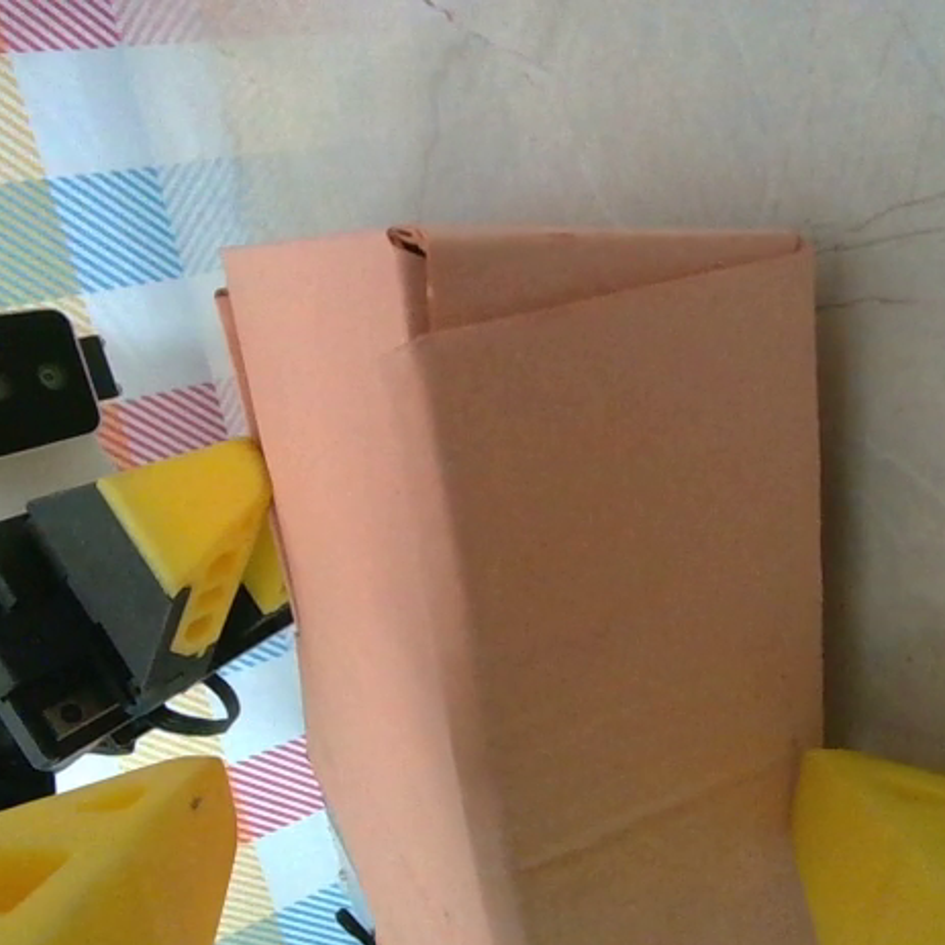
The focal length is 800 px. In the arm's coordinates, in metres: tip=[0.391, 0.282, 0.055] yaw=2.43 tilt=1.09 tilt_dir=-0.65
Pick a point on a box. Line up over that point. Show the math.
Box: pixel (568, 572)
Spot straight below the gripper: (509, 795)
Offset right in the image ≈ 0.004 m
Offset up in the image ≈ 0.032 m
Image right, in the arm's axes = (cos(yaw), sin(yaw)) = (cos(2.43), sin(2.43)) = (-0.757, 0.653)
Image up, in the arm's axes = (-sin(yaw), cos(yaw)) = (-0.653, -0.757)
Move = offset right * image right + offset up * image up = 0.004 * (-0.757, 0.653) + 0.032 * (-0.653, -0.757) = (-0.024, -0.022) m
Target = tip + move = (0.391, 0.282) + (-0.024, -0.022) = (0.367, 0.260) m
Length of the move = sqrt((-0.024)^2 + (-0.022)^2) = 0.033 m
Lined up to begin with (within 0.02 m)? 0.033 >= 0.02, so no
